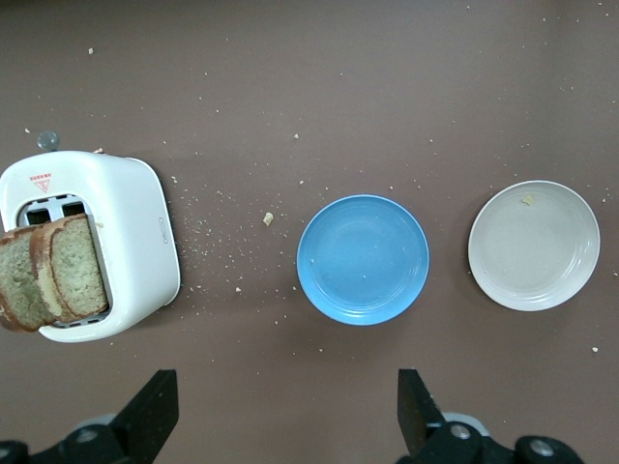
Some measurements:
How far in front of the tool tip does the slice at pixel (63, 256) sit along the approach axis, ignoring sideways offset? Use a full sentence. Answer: Only counting the approach direction, the slice at pixel (63, 256) is forward of the fingertip plane by 21 centimetres.
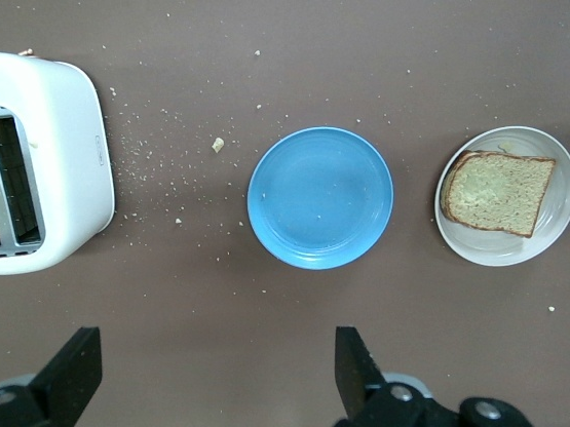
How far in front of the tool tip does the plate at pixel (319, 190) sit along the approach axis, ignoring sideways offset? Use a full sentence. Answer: Only counting the approach direction, the plate at pixel (319, 190) is forward of the fingertip plane by 39 centimetres.
